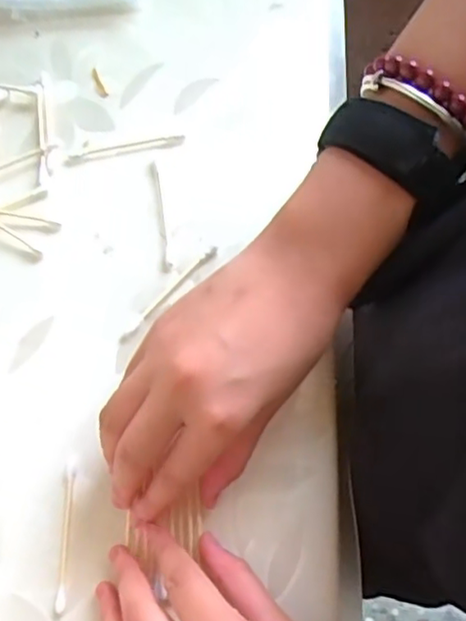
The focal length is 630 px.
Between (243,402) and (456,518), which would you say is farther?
(243,402)

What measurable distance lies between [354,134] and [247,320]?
0.09m

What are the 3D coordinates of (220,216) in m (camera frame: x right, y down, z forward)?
(-0.007, -0.053, 0.353)

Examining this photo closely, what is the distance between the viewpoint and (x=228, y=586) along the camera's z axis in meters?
0.26

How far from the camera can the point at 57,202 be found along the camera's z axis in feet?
1.16

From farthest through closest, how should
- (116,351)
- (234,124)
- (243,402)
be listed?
1. (234,124)
2. (116,351)
3. (243,402)

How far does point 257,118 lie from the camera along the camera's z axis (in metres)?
0.38

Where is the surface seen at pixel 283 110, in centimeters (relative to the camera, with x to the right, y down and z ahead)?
(3.0, -11.8, 37.6)

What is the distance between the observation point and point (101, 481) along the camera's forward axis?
0.30 meters

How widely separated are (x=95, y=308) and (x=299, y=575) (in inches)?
6.58

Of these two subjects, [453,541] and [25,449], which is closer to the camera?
[453,541]

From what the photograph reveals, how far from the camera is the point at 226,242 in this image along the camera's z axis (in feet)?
1.13

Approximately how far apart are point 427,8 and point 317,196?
0.274 feet

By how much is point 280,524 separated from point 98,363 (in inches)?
4.77

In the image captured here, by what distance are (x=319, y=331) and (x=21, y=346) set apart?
6.30 inches

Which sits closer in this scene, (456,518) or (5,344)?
(456,518)

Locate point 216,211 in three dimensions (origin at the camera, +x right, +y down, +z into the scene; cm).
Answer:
(-0.9, -5.5, 35.2)

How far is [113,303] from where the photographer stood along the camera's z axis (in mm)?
333

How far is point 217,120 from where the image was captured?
37.3cm

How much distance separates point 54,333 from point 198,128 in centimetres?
14.4

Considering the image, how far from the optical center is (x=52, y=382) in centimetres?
32.0

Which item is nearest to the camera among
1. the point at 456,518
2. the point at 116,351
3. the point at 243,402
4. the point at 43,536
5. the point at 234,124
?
the point at 456,518

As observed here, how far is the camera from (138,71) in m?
0.38
